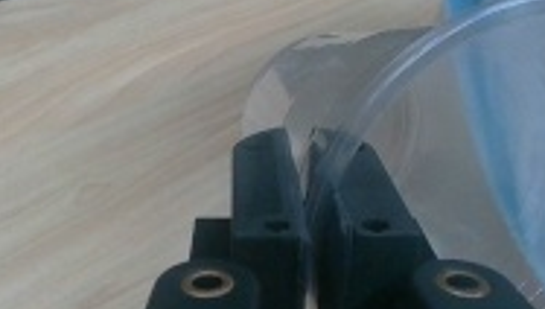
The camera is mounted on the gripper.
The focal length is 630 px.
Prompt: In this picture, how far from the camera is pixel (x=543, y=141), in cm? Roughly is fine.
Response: About 20 centimeters from the camera.

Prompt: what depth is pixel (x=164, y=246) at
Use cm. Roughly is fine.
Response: Pixel (x=164, y=246) sits about 31 centimeters away.

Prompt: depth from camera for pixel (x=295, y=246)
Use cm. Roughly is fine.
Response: 8 centimeters from the camera.

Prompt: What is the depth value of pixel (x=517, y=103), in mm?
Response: I'd estimate 193 millimeters.

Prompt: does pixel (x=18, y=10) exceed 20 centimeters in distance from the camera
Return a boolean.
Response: true

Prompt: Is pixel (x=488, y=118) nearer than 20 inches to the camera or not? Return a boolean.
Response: true

